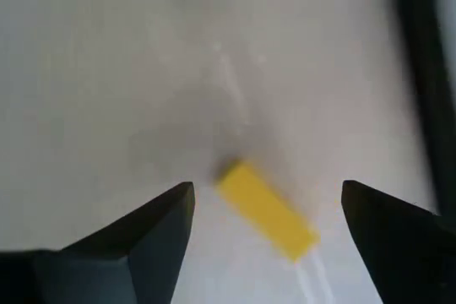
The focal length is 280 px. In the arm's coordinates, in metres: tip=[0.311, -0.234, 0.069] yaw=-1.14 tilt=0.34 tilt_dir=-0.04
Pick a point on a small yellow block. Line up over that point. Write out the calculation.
Small yellow block: pixel (267, 209)
Going straight down, the gripper lands at: (240, 176)
Gap right in the image ≈ 0.017 m
Gap up in the image ≈ -0.022 m
Image right, in the arm's axes = (cos(yaw), sin(yaw)) = (cos(-1.14), sin(-1.14)) = (0.418, -0.909)
Image up, in the arm's axes = (-sin(yaw), cos(yaw)) = (0.909, 0.418)
Move = gap right × image right + gap up × image up = 0.017 × (0.418, -0.909) + (-0.022) × (0.909, 0.418) = (-0.013, -0.025) m
Goal = tip + move = (0.311, -0.234) + (-0.013, -0.025) = (0.298, -0.259) m
Distance to move = √((-0.013)² + (-0.025)²) = 0.028 m
Lined up before the move (within 0.02 m)? 0.028 ≥ 0.02, so no
